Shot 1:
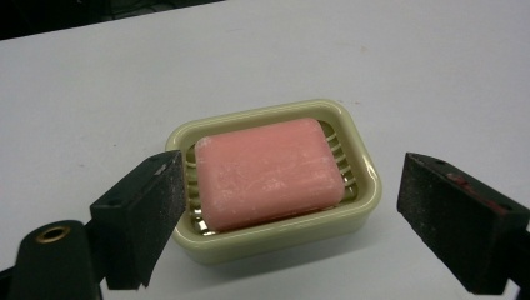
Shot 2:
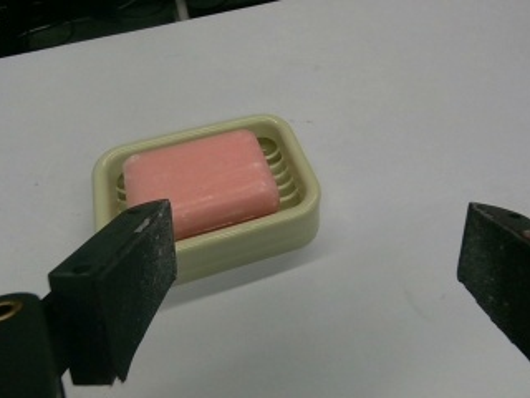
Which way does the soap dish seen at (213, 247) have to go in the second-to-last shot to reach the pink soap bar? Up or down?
up
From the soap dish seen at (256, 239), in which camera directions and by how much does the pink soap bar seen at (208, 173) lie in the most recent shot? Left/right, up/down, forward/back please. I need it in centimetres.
left 2.5; up 3.5; back 0.3
